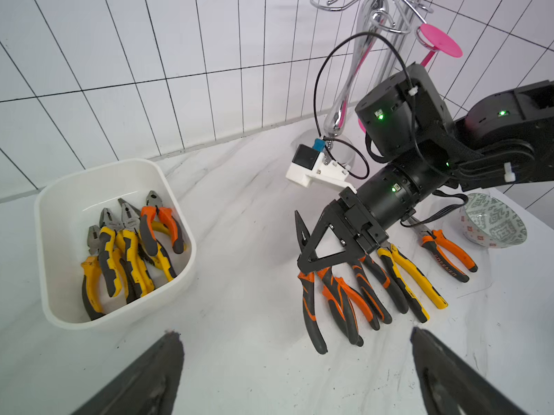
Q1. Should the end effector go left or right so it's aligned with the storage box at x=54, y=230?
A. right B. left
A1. B

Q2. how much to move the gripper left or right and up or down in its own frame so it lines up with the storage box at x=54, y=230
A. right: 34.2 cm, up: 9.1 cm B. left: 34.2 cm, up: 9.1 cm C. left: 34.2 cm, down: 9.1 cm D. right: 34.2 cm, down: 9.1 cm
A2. C

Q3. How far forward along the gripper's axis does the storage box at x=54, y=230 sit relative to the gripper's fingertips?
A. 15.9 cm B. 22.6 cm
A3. B

